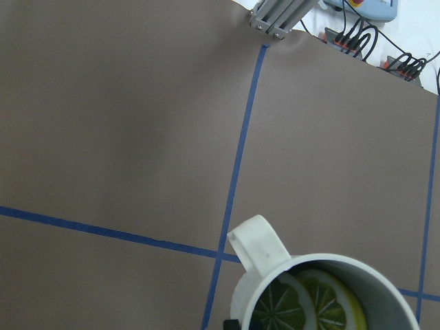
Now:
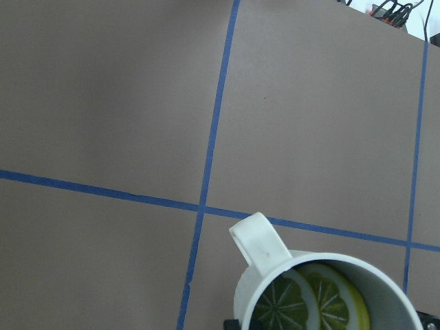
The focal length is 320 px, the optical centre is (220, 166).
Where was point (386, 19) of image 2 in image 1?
[400, 71]
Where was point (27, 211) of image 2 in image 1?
[57, 254]
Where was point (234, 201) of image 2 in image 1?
hidden
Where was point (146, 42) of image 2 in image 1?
[176, 95]
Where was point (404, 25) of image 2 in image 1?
[418, 76]
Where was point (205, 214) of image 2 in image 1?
[223, 260]
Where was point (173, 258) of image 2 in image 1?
[190, 303]
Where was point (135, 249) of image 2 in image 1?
[155, 293]
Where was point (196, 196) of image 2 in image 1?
[215, 243]
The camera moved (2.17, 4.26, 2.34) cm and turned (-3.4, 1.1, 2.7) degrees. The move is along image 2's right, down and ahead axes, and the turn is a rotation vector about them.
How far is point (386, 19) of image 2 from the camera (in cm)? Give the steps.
Match in image 1: (400, 71)
Lens distortion: small
Corrected for the turn = (400, 71) rotated by (3.4, -1.1, -2.7) degrees = (390, 43)
Shift in y = 43 − 19 = 24 px
Pixels from centre = 43 − 166 = -123 px
Depth = (focal length × move down − pixels from centre × move ahead) / shift = (320 × 4.26 − (-123) × 2.34) / 24 = (1363.2 − (-287.82)) / 24 = 1651.02 / 24 = 68.8 cm
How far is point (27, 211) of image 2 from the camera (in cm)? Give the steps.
Match in image 1: (57, 254)
Lens distortion: small
Corrected for the turn = (57, 254) rotated by (3.4, -1.1, -2.7) degrees = (56, 242)
Shift in y = 242 − 211 = 31 px
Pixels from centre = 242 − 166 = 76 px
Depth = (focal length × move down − pixels from centre × move ahead) / shift = (320 × 4.26 − 76 × 2.34) / 31 = (1363.2 − 177.84) / 31 = 1185.36 / 31 = 38.2 cm
